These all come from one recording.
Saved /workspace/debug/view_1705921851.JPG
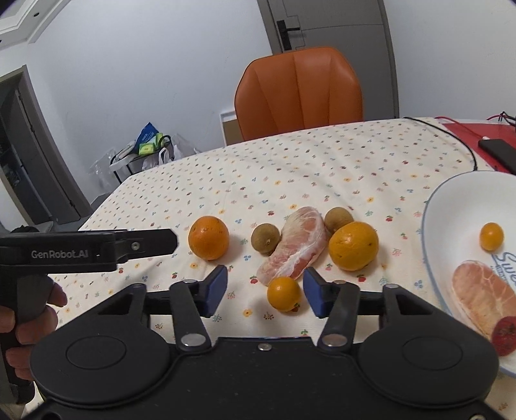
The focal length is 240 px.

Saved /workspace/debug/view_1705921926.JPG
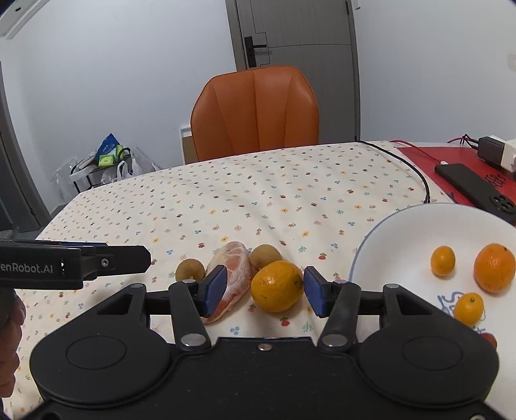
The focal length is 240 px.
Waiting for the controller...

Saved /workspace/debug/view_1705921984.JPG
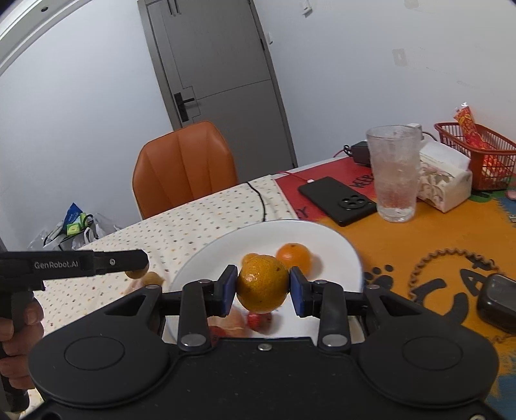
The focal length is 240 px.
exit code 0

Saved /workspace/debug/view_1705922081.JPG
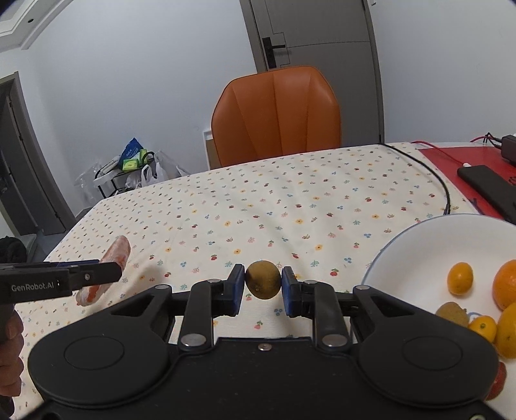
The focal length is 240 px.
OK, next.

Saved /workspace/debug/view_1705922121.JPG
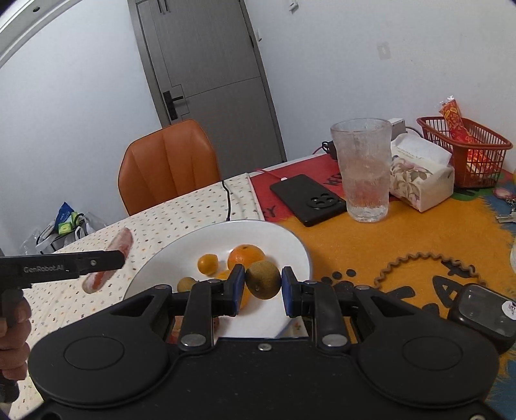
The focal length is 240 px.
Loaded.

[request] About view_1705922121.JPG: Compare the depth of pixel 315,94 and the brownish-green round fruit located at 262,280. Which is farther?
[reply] Pixel 315,94
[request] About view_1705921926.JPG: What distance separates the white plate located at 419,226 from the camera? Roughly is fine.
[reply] Approx. 183 mm
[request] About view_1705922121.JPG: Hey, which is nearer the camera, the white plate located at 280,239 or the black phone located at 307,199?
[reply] The white plate
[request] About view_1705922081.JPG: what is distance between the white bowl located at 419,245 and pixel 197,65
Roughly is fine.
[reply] Approx. 1832 mm
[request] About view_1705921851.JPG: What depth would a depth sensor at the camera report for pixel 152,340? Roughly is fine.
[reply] Approx. 52 mm
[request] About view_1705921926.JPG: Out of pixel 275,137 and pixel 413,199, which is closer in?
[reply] Pixel 413,199
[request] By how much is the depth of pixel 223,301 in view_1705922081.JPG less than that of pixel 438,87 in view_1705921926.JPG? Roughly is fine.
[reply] 603 mm
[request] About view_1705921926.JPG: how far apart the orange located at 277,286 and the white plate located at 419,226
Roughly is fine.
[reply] Approx. 137 mm
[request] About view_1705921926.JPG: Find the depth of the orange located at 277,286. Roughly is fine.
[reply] Approx. 157 mm
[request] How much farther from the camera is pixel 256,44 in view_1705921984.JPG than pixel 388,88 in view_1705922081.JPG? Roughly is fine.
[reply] 215 mm
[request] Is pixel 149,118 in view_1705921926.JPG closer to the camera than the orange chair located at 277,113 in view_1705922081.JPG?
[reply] No
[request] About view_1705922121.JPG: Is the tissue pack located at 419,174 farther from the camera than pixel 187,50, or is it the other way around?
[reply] Pixel 187,50
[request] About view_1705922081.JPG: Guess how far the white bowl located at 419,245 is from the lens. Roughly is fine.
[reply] Approx. 161 mm
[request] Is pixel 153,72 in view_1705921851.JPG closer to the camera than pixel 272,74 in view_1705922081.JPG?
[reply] No
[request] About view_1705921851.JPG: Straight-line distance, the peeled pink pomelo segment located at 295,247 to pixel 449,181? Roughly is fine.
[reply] Approx. 156 mm
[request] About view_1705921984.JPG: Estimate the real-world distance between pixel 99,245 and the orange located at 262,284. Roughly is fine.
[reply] Approx. 590 mm
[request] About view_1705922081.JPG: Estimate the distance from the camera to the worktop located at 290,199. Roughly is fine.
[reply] Approx. 311 mm
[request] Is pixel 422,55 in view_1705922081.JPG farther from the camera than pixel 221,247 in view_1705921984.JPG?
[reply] Yes
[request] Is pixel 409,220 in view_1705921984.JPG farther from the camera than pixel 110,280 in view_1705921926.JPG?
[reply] Yes
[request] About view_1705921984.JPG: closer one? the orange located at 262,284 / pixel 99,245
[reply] The orange located at 262,284
